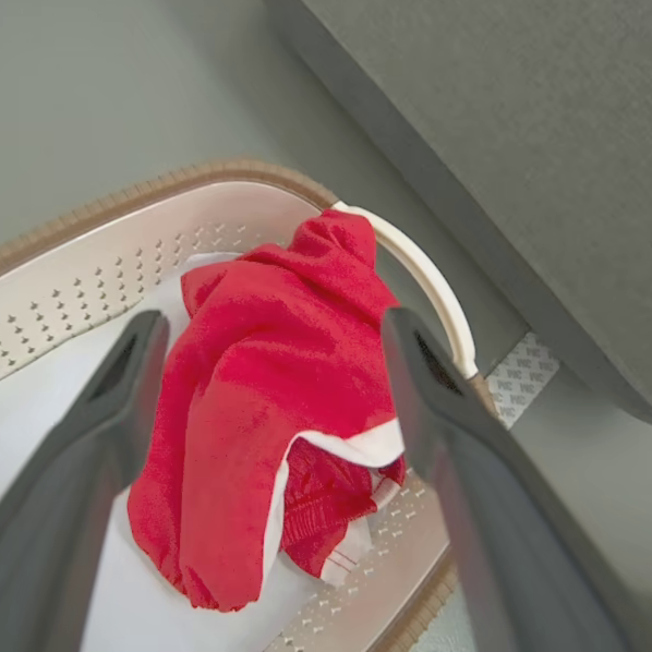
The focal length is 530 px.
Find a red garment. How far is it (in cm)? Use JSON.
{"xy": [275, 361], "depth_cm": 23.5}
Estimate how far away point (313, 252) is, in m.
0.255
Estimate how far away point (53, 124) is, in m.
0.444
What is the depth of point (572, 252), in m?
0.328
